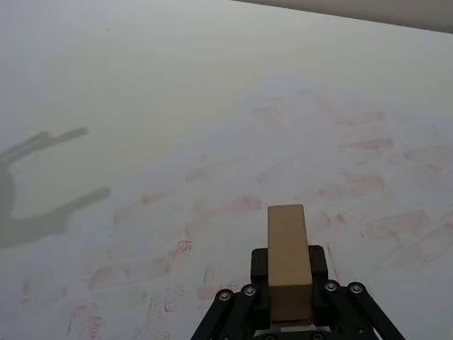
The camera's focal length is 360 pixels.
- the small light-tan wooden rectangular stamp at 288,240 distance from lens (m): 0.162
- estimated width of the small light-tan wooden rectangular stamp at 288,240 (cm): 1.9
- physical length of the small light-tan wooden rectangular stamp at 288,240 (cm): 5.4
